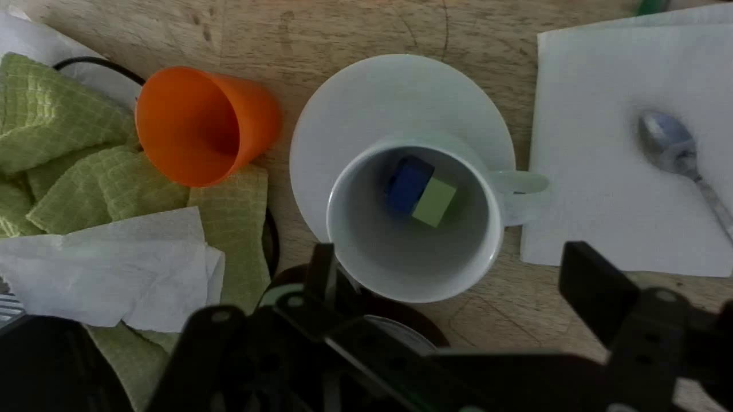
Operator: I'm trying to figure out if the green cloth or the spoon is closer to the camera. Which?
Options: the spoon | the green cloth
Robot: the spoon
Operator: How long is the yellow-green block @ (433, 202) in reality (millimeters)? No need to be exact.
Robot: 31 millimeters
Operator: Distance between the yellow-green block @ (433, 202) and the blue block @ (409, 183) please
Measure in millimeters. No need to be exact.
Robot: 21 millimeters
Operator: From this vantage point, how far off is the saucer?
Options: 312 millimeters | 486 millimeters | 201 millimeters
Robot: 312 millimeters
